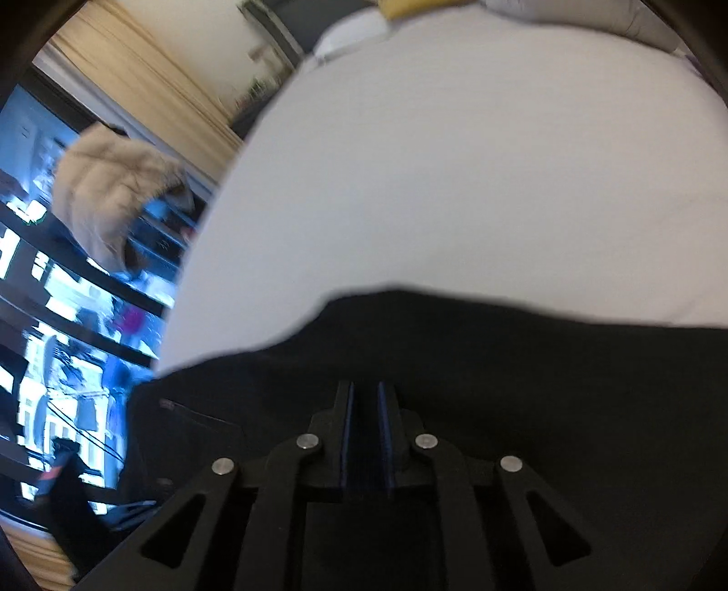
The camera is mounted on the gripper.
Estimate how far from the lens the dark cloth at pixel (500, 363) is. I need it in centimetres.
The camera is 13 cm from the dark cloth at pixel (500, 363).

